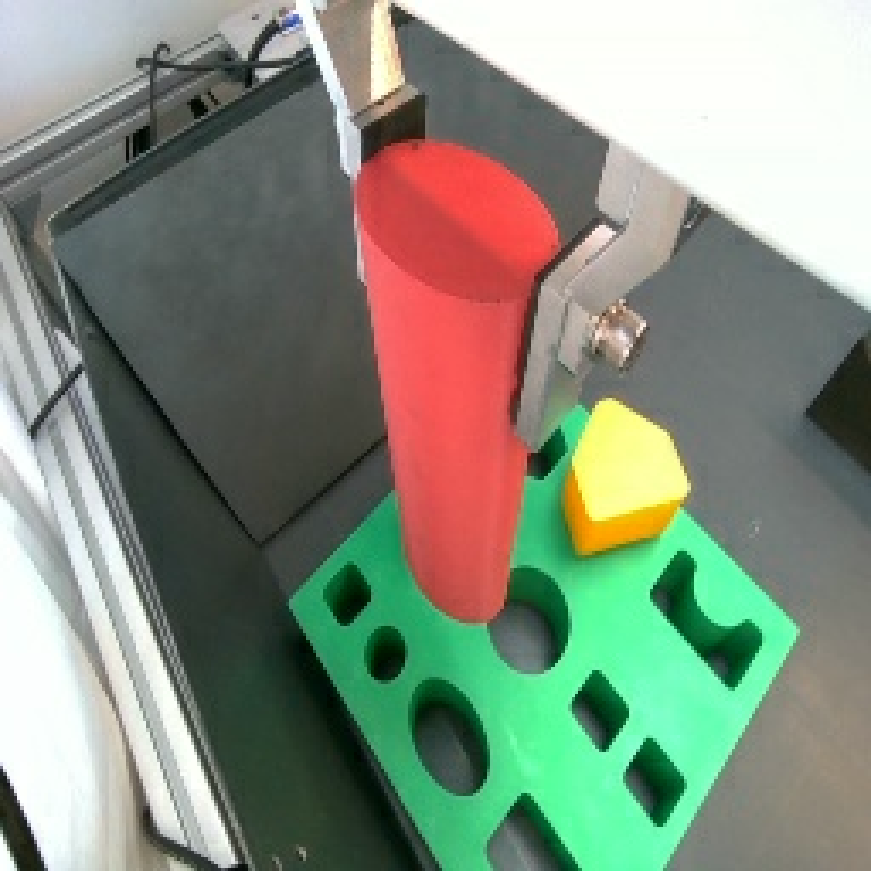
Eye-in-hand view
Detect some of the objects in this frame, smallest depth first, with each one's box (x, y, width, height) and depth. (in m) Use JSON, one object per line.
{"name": "yellow block", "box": [565, 398, 126, 157], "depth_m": 0.317}
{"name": "green shape sorter board", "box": [289, 408, 507, 463], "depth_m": 0.326}

